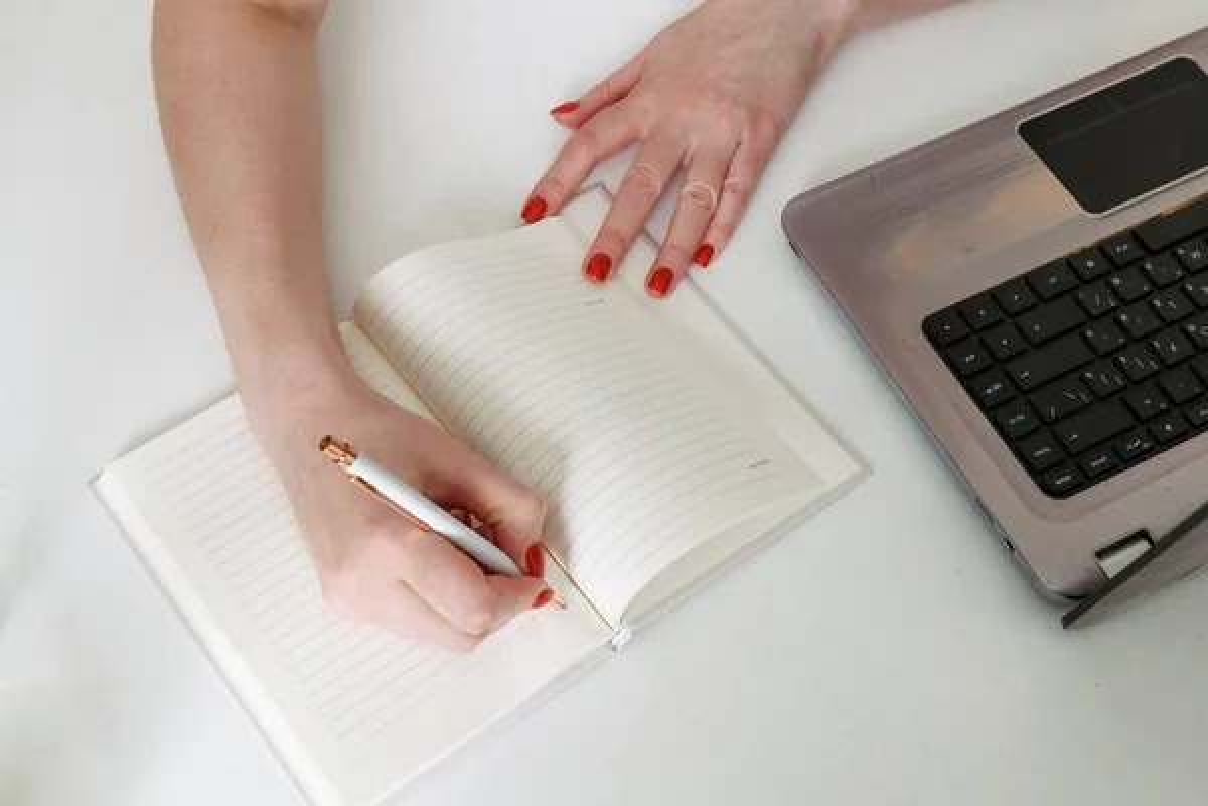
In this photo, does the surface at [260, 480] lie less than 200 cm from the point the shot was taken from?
yes
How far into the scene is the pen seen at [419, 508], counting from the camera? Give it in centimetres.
76.1 cm
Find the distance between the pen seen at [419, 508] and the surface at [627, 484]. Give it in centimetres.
11.5 cm
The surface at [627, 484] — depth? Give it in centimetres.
82.8 cm
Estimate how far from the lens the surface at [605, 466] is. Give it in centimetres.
83.5 cm
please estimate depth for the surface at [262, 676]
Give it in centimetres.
80.0 cm
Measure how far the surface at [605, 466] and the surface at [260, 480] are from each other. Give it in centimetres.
17.2 cm
